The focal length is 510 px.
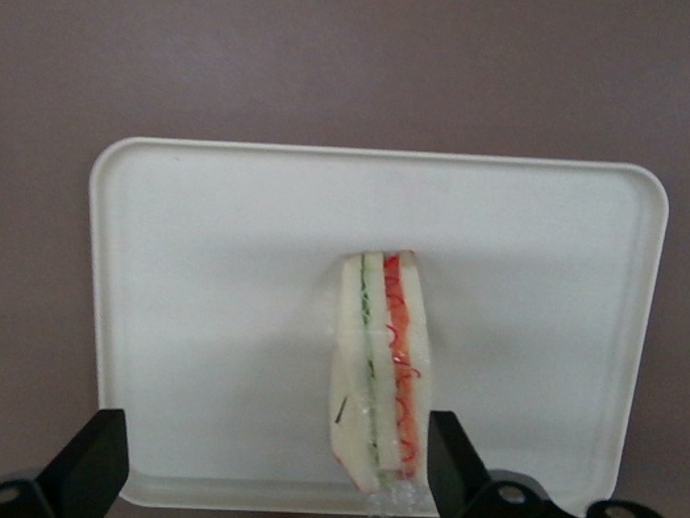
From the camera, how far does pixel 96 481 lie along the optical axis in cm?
12.5

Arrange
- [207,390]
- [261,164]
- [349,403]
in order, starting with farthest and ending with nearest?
[207,390], [261,164], [349,403]

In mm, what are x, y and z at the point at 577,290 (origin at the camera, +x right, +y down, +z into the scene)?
(162, 22, 364)

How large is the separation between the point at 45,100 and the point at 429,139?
0.821 feet

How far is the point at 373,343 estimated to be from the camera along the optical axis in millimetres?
315

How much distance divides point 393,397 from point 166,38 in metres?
0.26

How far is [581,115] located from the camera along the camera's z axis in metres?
0.34

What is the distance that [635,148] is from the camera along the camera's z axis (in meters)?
0.35

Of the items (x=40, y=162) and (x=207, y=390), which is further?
(x=207, y=390)

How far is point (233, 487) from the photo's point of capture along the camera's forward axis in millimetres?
382

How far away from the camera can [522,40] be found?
327mm

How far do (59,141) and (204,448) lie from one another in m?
0.24

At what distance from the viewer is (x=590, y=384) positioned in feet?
1.25

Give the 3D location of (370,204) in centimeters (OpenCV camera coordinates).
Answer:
(1.7, -3.6, 34.3)

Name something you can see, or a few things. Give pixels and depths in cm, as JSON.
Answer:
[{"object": "sandwich", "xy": [379, 373], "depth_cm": 30.5}, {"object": "tray", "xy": [224, 313], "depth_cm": 35.3}]

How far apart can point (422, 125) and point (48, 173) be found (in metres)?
0.25

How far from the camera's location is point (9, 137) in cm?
32.0
